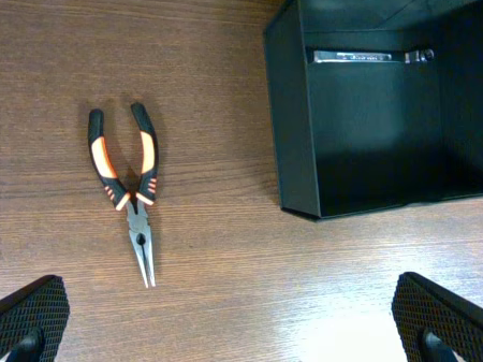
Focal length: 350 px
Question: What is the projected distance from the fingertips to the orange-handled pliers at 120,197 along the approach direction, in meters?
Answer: 0.190 m

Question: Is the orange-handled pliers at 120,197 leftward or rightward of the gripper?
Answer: left

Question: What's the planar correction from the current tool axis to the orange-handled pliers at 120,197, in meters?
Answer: 0.097 m to the left and 0.082 m down

